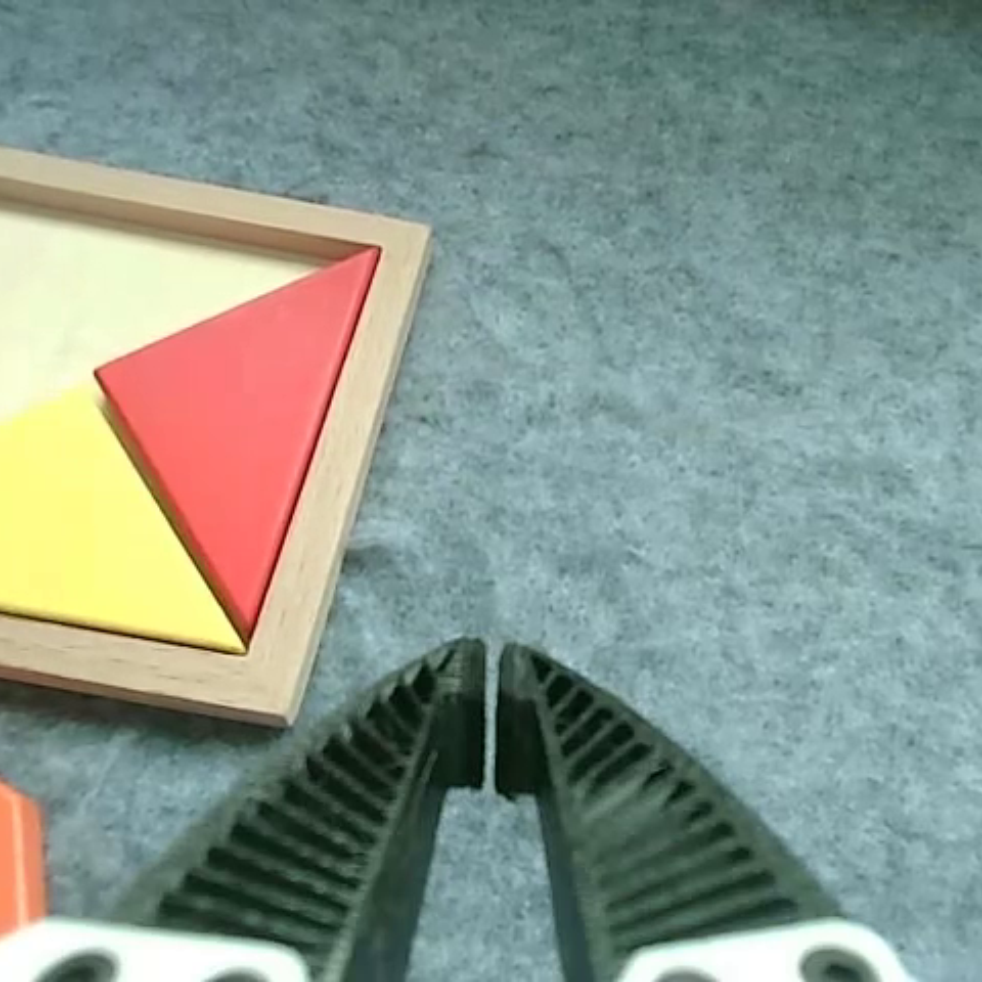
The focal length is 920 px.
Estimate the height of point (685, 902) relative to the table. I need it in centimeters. 8.4 cm
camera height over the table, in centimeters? 17.1 cm
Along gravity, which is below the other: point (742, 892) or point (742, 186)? point (742, 186)
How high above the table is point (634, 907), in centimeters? 8.4 cm
